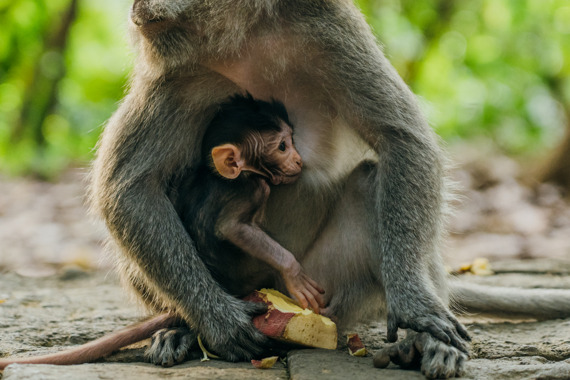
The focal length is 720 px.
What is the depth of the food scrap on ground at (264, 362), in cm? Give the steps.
Endpoints: (251, 363), (278, 359)
Real size ≈ 10.0 cm
Size in pixels = √((278 - 251)² + (363 - 359)²) = 27 px
Depth = focal length × real size / size in pixels = 720 × 10.0 / 27 = 266.7 cm
